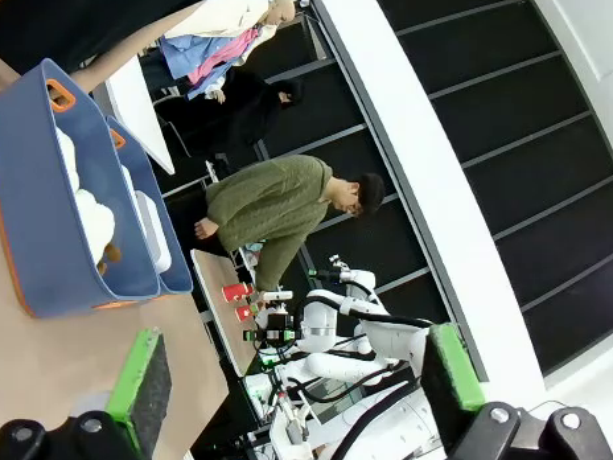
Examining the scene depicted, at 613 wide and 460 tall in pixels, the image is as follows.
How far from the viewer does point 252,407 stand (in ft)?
6.704

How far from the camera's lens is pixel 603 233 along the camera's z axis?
5329 millimetres

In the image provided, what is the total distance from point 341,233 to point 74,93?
16.614 ft

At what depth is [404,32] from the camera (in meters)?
5.439

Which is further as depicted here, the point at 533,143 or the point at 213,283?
the point at 533,143

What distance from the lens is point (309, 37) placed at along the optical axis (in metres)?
5.734

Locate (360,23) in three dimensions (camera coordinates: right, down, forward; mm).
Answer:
(654, -2485, 5386)

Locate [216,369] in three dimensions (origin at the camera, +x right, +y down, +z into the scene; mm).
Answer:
(-203, 316, 1042)

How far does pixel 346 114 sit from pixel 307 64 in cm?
81.0

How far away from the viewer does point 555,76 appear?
5.442 m

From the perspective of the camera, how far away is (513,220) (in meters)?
5.320

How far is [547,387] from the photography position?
5.150 metres

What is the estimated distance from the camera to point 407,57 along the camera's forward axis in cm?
543.4

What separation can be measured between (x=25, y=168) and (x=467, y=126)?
5.551 m

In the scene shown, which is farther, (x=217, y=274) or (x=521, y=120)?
(x=521, y=120)

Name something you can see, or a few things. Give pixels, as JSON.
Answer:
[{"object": "basket", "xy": [152, 237]}]

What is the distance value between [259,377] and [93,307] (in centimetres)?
185.8

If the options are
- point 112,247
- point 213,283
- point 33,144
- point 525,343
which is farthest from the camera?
point 525,343
